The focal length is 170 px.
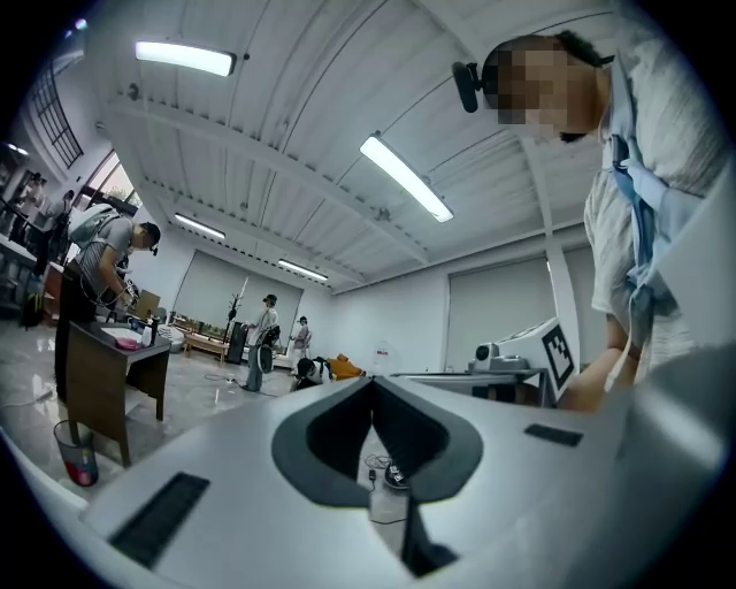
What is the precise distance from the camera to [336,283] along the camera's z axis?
15.597ft

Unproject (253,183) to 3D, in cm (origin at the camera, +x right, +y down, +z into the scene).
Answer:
(-161.6, -152.7, 193.6)

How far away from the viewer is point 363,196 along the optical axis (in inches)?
80.27

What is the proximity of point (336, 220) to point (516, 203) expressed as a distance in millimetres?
2493

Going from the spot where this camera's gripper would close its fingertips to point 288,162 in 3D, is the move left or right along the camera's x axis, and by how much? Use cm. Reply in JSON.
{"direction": "left", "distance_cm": 89.9}

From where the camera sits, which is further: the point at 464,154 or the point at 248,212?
the point at 248,212

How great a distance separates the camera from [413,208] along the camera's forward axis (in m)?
2.10

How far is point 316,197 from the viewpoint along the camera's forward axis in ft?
7.06

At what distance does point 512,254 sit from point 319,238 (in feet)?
10.57

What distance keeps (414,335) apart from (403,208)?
6.655ft

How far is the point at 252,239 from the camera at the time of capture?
3.41 meters

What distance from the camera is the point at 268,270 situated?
421.3 cm

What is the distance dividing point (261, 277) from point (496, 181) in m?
5.09

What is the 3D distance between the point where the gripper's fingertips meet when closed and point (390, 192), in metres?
2.21

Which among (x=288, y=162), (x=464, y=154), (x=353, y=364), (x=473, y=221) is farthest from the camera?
(x=353, y=364)

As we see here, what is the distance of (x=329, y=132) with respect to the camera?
4.251 feet

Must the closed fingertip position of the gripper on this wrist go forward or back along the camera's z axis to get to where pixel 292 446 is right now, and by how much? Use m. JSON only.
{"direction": "back", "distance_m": 0.051}

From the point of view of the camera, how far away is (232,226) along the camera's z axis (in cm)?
269.6

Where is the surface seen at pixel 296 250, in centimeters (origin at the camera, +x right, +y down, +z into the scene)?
(-150.7, -87.0, 339.8)

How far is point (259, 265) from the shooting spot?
13.447ft

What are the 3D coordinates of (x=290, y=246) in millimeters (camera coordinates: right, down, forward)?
(-1610, -932, 3332)

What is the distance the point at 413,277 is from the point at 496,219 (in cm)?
180.5

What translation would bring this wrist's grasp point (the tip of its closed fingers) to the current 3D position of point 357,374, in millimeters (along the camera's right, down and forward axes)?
(-245, 1644, 3242)

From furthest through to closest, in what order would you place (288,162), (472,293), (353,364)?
(353,364) > (472,293) > (288,162)

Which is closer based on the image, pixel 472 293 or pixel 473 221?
pixel 473 221

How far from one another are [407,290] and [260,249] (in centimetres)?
358.7
